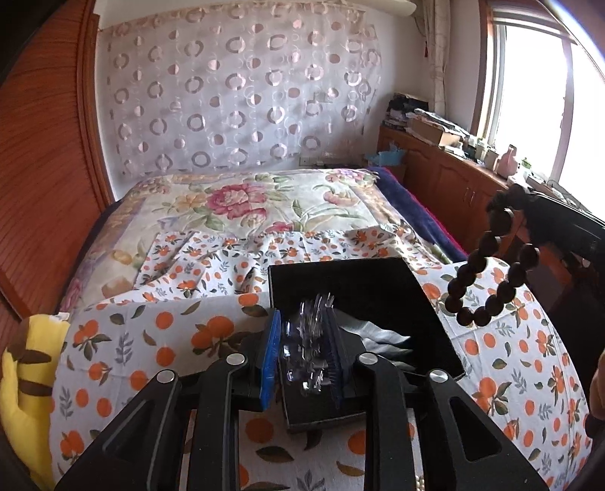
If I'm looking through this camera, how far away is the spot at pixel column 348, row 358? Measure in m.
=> Estimated at 0.081 m.
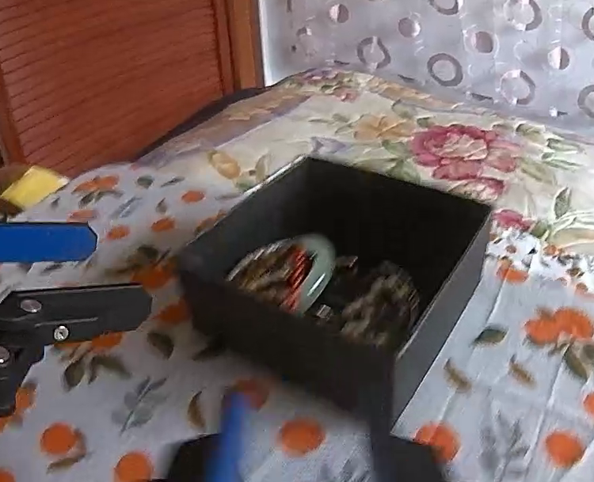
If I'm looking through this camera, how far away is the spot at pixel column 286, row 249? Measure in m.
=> Estimated at 0.278 m.
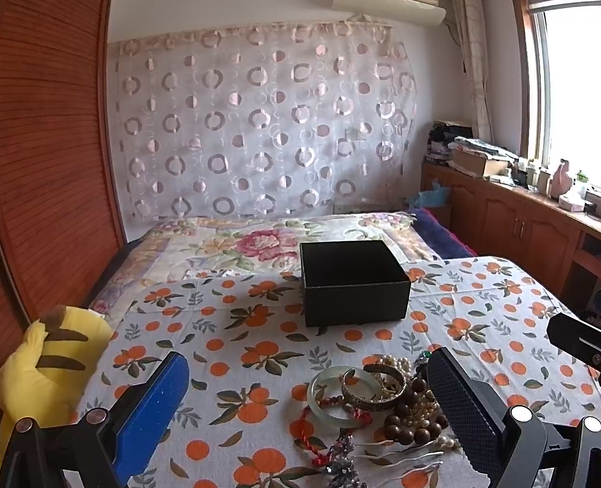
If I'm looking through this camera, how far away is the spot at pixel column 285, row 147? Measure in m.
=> Estimated at 2.110 m.
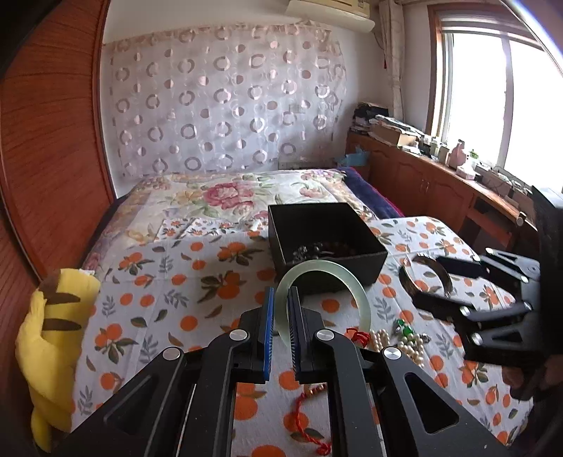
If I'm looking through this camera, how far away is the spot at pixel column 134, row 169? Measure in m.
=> Estimated at 1.681 m.
